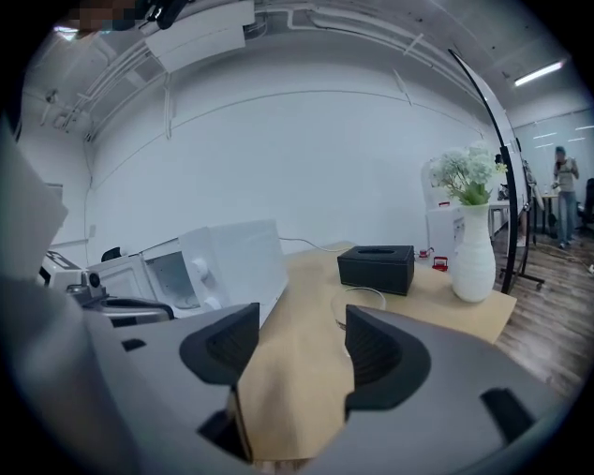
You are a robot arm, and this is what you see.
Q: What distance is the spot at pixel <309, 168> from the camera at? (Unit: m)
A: The camera is 1.035 m from the spot at pixel <309, 168>.
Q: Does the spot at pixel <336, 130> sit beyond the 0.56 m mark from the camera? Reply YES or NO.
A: YES
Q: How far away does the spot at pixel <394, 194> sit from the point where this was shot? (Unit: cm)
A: Roughly 110.6 cm.
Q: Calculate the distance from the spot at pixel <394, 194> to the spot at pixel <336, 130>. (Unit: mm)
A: Best guess: 770 mm.
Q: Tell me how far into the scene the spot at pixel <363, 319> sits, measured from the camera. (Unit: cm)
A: It's 7.0 cm away.
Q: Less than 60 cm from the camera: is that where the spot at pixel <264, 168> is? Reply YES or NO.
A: NO
